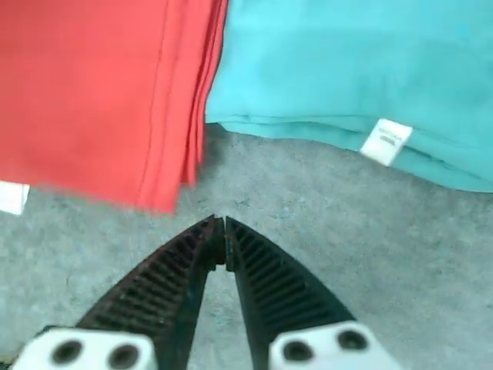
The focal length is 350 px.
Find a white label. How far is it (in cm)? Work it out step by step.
Location: (385, 141)
Endpoints: (374, 159), (396, 122)
Apparent size = √((396 − 374)² + (159 − 122)²) = 43 px
Actual size ≈ 1.8 cm
Depth = focal length × actual size ÷ apparent size = 350 × 1.8 ÷ 43 = 14.7 cm
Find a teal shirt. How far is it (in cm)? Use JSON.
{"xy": [347, 69], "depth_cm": 13.6}
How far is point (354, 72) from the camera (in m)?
0.137
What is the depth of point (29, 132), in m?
0.173
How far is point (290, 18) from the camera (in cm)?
13.0
